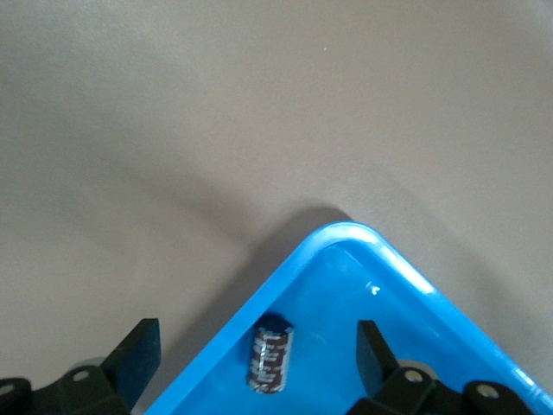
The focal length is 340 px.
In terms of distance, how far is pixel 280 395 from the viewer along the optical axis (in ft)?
0.885

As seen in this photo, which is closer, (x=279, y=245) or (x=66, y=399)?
(x=66, y=399)

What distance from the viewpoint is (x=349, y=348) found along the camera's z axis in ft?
0.887

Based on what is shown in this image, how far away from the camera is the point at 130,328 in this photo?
247 mm

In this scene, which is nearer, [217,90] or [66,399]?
[66,399]

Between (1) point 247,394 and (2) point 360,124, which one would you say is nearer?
(2) point 360,124

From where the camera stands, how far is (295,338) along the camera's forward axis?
0.862ft

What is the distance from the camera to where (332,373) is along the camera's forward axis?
27.2cm

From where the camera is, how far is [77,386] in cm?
10.1

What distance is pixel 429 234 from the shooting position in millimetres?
264

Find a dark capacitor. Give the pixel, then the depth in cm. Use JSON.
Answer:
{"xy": [272, 354], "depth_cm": 23.0}

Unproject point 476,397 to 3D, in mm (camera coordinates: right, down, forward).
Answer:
(56, 53, 94)

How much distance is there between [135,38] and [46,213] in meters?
0.131

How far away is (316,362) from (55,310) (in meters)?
0.199

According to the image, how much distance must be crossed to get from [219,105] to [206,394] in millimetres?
219

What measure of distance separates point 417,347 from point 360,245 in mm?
121

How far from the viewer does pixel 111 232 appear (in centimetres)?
23.3

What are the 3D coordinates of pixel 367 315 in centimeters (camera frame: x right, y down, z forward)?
(7.1, 8.3, 26.7)
